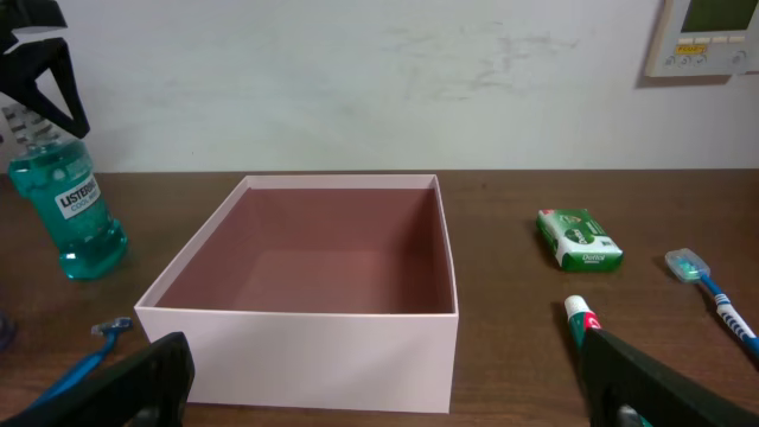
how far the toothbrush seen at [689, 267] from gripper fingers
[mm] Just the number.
406
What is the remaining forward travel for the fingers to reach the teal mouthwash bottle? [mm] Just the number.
266
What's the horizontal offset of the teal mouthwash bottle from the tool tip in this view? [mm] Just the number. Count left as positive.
305
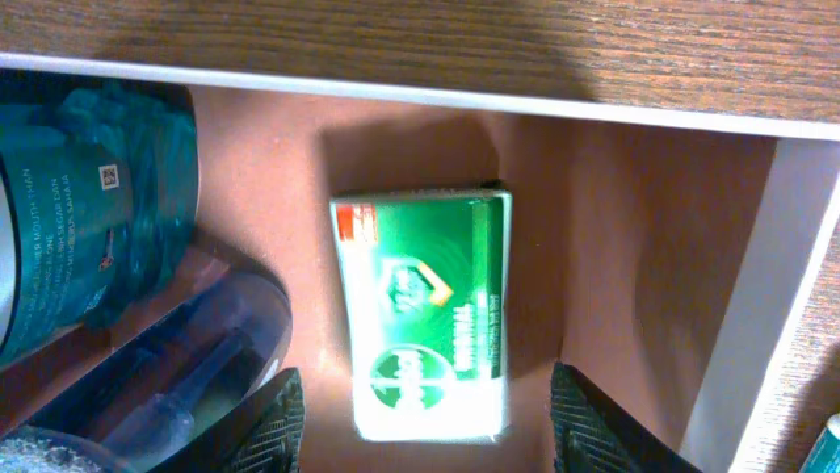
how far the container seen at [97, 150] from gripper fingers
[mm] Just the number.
106
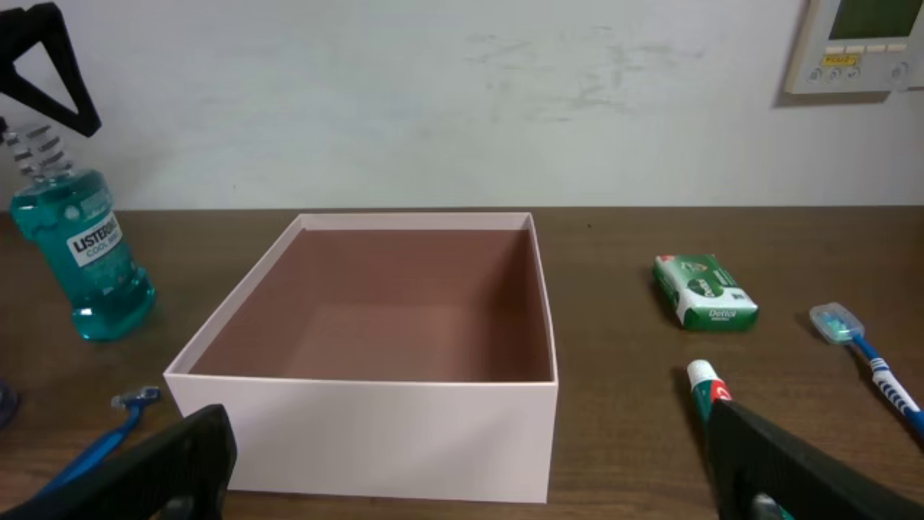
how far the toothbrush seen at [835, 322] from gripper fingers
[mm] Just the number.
409
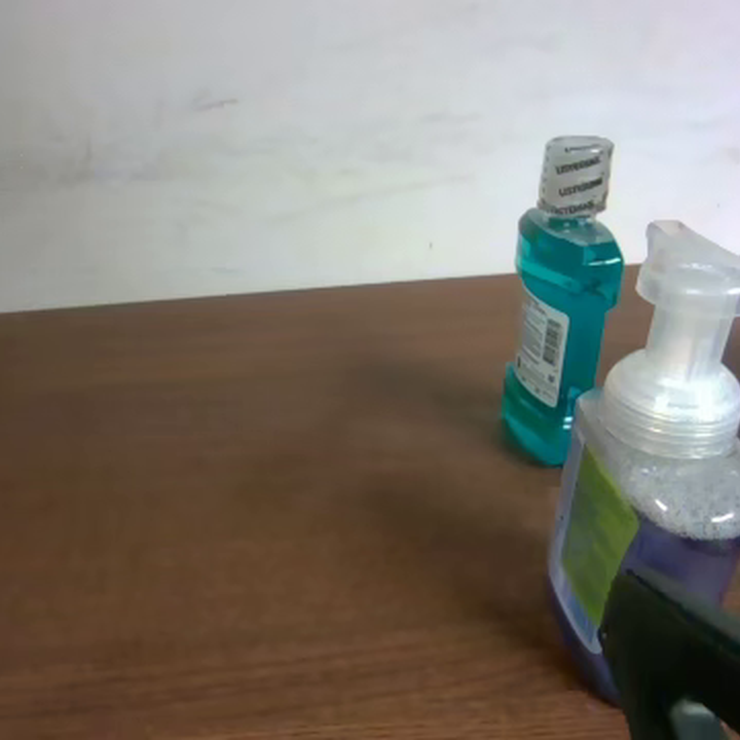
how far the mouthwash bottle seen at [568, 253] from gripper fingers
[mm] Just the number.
289
